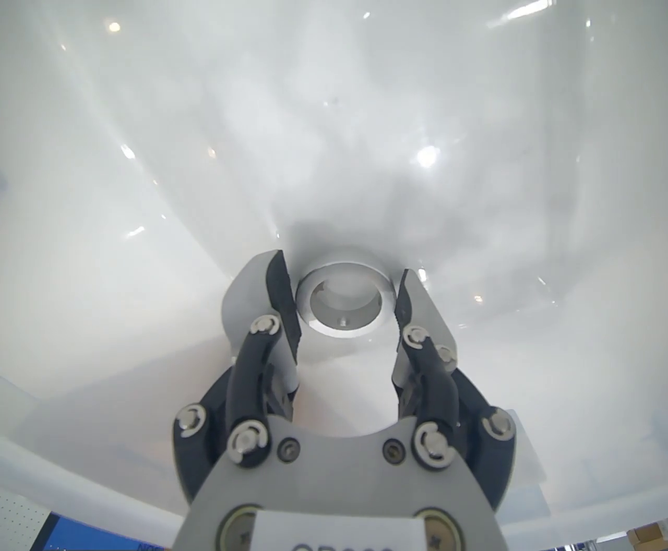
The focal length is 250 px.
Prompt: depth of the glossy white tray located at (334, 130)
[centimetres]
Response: Approximately 9.4 cm.

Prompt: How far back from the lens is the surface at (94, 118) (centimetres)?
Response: Depth: 9.0 cm.

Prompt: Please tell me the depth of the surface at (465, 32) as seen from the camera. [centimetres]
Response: Looks like 7.6 cm.

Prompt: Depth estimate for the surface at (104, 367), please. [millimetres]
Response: 186 mm.

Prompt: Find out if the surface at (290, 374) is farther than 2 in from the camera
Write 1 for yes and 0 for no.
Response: 1

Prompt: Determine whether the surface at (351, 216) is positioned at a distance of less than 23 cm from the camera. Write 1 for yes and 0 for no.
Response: 1

